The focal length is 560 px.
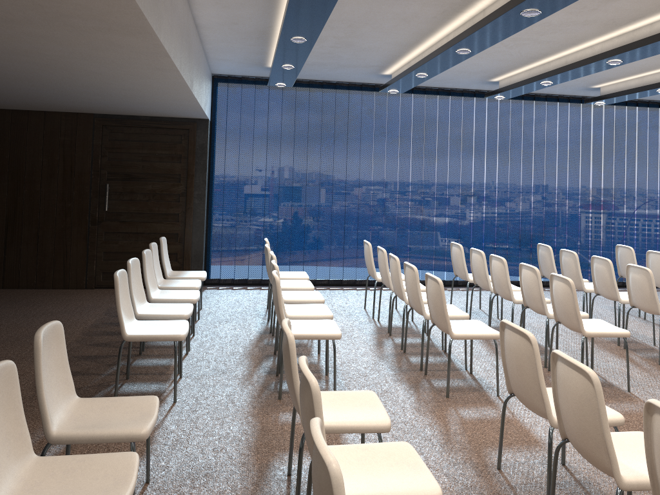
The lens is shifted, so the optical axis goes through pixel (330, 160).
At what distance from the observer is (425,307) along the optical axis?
5.35 m

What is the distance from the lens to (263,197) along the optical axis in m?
8.52

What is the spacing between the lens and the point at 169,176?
8127mm

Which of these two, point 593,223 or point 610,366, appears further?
point 593,223

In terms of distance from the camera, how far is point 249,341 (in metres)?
5.64

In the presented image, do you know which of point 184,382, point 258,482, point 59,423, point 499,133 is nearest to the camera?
point 59,423

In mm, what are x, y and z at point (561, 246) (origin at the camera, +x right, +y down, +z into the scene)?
(3760, 1404, 9193)

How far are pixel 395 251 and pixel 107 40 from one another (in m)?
6.19

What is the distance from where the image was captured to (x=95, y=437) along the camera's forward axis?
252 centimetres

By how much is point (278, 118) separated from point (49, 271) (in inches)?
151

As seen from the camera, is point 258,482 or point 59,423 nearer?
point 59,423

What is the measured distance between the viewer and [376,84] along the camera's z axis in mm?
8882

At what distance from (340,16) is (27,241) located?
5.52m

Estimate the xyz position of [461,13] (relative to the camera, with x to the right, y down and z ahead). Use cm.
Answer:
(117, -130, 501)

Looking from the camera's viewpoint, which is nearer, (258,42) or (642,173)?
(258,42)

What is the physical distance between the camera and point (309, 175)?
8.60 meters

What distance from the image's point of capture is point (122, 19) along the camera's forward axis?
3.02m

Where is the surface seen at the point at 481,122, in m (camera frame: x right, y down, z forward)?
(2.42, -0.61, 9.06)

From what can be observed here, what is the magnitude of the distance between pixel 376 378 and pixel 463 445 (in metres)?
1.24

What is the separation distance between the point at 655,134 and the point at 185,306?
27.2 feet

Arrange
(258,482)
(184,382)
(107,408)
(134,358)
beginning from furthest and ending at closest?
(134,358) > (184,382) > (258,482) > (107,408)

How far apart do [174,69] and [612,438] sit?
3706mm

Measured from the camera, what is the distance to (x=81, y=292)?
7.66m
